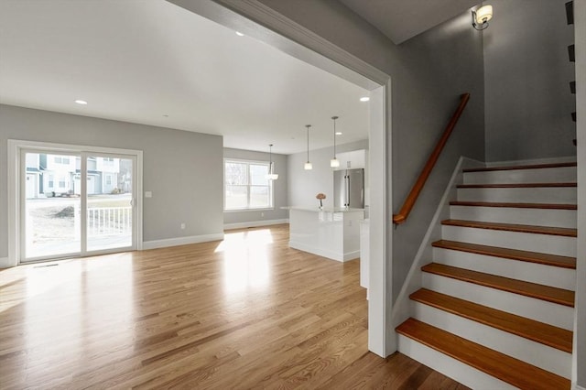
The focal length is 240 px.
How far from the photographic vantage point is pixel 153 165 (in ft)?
17.9

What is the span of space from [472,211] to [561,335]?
1.27 metres

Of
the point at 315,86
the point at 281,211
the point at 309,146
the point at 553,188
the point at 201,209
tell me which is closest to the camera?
the point at 553,188

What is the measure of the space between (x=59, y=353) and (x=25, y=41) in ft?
9.41

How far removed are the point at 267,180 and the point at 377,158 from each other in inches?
300

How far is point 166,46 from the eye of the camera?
246 centimetres

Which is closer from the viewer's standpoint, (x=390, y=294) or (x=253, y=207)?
(x=390, y=294)

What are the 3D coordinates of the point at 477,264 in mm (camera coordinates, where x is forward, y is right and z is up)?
(2070, 1562, -585)

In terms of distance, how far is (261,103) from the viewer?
4066 millimetres

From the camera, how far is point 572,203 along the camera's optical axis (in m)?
2.19

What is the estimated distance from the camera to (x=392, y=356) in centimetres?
191

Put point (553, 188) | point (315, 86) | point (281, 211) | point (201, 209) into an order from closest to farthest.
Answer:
1. point (553, 188)
2. point (315, 86)
3. point (201, 209)
4. point (281, 211)

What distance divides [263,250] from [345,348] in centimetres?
345

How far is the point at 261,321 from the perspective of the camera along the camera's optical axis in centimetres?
242

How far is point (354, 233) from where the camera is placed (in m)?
4.64

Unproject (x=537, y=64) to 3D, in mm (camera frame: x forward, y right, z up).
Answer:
(3387, 3380, 1807)

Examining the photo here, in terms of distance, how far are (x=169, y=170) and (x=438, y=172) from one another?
17.8 feet

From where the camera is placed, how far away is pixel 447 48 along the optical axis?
107 inches

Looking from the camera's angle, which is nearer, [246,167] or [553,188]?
[553,188]

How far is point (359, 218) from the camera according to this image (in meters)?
4.68

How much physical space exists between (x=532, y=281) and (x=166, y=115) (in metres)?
5.57

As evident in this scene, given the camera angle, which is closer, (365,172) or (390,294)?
(390,294)

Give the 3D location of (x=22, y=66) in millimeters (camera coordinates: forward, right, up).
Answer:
(2830, -3132, 1489)
